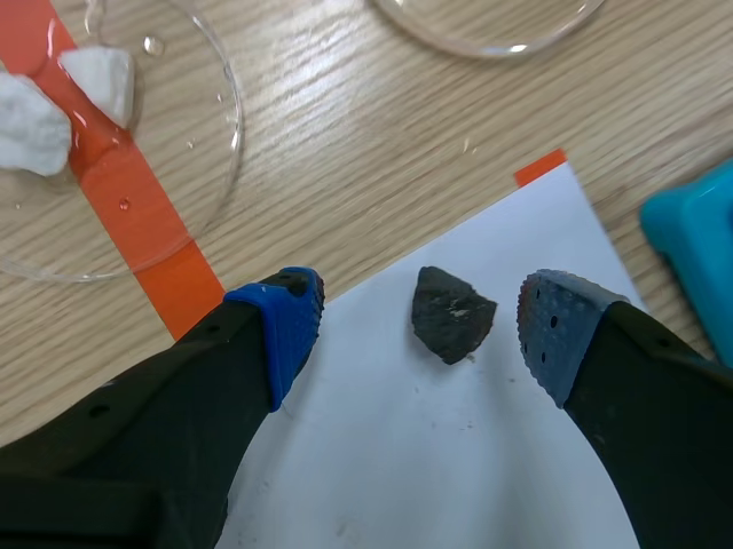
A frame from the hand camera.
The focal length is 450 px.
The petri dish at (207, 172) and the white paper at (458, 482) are 0.125m apart.
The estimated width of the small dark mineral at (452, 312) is 0.025m.
